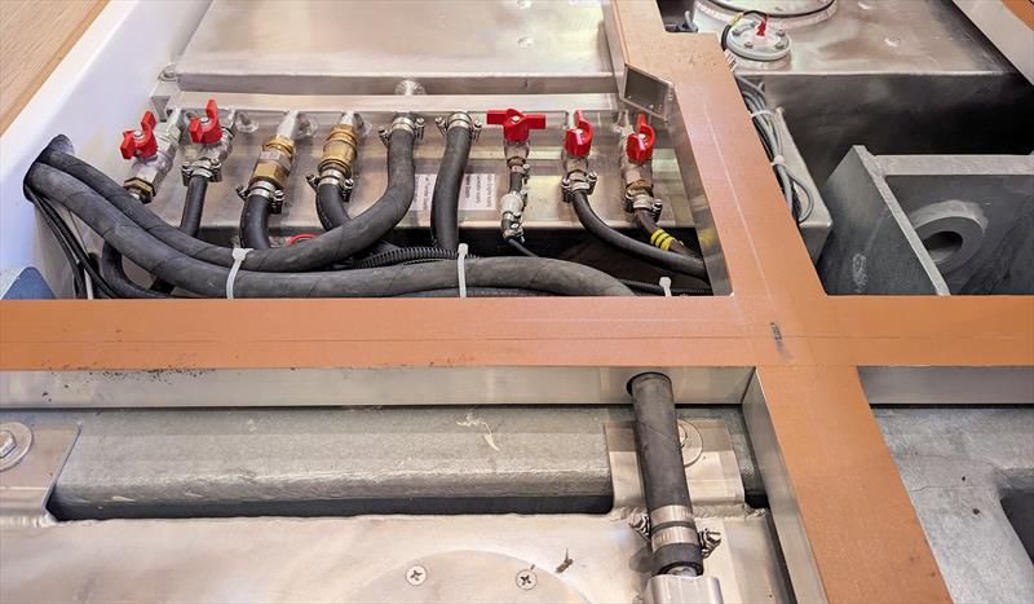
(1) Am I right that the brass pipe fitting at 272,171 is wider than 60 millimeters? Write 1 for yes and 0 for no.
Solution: 0
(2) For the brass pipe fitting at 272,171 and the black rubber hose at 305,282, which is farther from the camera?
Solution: The brass pipe fitting sits farther back.
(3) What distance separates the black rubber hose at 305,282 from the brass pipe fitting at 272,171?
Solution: Best guess: 17.0 centimeters.
